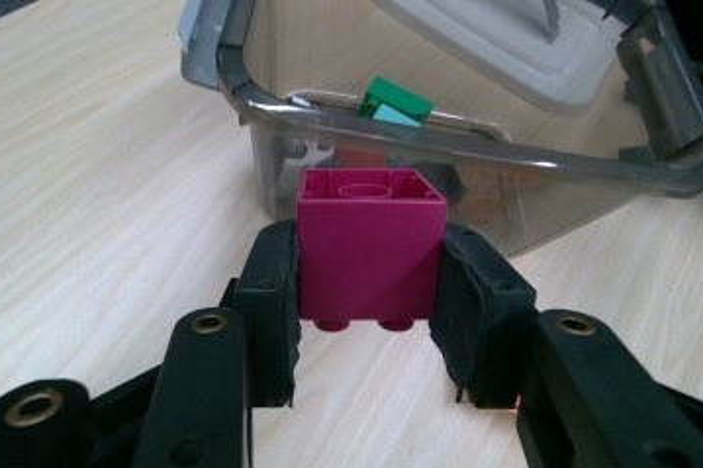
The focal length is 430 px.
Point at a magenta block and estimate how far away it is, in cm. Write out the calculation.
Position in the image: (371, 210)
Edge pixels: (300, 249), (439, 249)
Apparent size = 439 − 300 = 139 px
Physical size ≈ 3.1 cm
Distance from the camera = focal length × physical size / apparent size = 430 × 3.1 / 139 = 9.6 cm
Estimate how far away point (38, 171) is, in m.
0.27
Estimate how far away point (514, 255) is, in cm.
29.6
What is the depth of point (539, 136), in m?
0.36
